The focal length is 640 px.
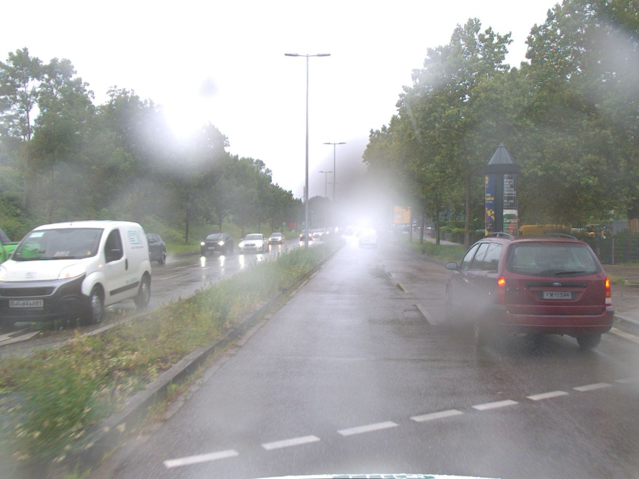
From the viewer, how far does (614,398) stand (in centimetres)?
673

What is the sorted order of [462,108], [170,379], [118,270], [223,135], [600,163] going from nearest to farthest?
[170,379] < [118,270] < [600,163] < [462,108] < [223,135]

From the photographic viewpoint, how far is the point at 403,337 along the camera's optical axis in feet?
30.9

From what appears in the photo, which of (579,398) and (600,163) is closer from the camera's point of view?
(579,398)

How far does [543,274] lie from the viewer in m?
7.64

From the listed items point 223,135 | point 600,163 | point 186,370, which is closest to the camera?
point 186,370

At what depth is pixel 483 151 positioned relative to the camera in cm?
3338

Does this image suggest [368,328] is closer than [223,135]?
Yes

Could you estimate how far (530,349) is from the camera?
7.48 meters

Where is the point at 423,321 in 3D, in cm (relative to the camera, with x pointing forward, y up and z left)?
(1109, -135, -180)

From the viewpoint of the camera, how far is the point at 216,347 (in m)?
7.76

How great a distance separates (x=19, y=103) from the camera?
1926 inches

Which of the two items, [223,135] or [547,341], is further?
[223,135]

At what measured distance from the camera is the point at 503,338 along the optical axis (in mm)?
7760

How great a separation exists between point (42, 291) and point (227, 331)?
12.4 ft

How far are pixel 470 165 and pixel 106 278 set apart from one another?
91.5 ft

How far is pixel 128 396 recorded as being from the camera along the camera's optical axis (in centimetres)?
447

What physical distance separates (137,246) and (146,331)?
468 centimetres

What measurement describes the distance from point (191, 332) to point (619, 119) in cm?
3054

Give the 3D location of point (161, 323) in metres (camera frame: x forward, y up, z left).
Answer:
(8.58, -1.05, 2.07)

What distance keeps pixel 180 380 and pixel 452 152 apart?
114ft

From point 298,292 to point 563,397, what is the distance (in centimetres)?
924

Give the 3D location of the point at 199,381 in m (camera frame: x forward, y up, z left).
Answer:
(6.55, -1.36, 1.20)
